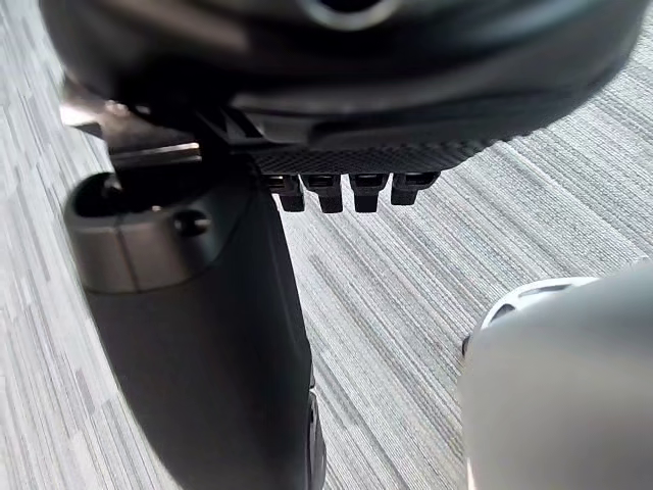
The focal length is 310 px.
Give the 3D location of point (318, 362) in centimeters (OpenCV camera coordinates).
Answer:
(-3.4, 24.1, 65.8)

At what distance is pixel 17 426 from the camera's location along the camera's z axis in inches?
37.66

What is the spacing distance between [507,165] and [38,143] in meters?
1.635

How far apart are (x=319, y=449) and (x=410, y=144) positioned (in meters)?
0.088

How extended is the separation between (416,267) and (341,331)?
206 millimetres

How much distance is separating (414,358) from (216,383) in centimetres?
60.1

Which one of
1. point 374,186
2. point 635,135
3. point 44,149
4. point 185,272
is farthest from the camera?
point 44,149

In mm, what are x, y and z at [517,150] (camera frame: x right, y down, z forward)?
(358, -194, 607)

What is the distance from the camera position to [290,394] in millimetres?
64

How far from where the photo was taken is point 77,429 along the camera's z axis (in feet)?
2.843

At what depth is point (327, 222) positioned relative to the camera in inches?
28.11

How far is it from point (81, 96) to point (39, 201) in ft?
4.931

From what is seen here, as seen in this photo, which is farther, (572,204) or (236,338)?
(572,204)

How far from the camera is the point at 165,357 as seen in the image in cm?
5.0

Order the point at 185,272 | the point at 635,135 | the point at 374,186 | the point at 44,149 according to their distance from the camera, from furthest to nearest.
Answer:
the point at 44,149, the point at 635,135, the point at 374,186, the point at 185,272

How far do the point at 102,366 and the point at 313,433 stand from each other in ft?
3.495

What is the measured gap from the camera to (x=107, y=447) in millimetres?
816

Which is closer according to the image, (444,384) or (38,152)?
(444,384)

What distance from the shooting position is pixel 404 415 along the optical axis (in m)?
0.583

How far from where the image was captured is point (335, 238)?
2.295 ft

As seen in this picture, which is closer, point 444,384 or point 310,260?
point 444,384

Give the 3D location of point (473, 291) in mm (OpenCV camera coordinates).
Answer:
(263, 79, 586)

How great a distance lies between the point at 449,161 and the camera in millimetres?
76
